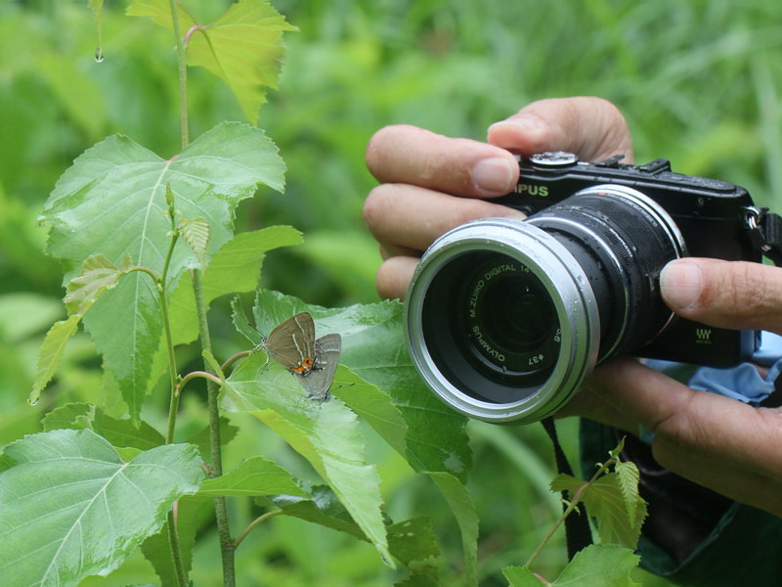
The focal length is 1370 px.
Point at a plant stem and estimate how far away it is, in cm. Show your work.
Location: (169, 343)
Endpoints: (171, 441), (175, 232)
Apparent size = sqrt((175 - 171)^2 + (441 - 232)^2) = 209 px
Physical size: about 5.0 cm
Depth = focal length * physical size / apparent size = 1370 * 5.0 / 209 = 32.8 cm
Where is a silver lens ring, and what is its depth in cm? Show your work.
Location: (559, 293)
Endpoints: (473, 222), (553, 412)
Apparent size = sqrt((553 - 473)^2 + (412 - 222)^2) = 206 px
Physical size: about 5.9 cm
Depth = focal length * physical size / apparent size = 1370 * 5.9 / 206 = 39.2 cm
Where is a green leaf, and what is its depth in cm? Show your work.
Location: (141, 228)
Endpoints: (88, 331), (229, 122)
Apparent size = sqrt((229 - 88)^2 + (331 - 122)^2) = 252 px
Physical size: about 6.2 cm
Depth = focal length * physical size / apparent size = 1370 * 6.2 / 252 = 33.7 cm
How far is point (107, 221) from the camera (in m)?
0.34
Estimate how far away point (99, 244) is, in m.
0.34
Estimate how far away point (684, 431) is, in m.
0.46
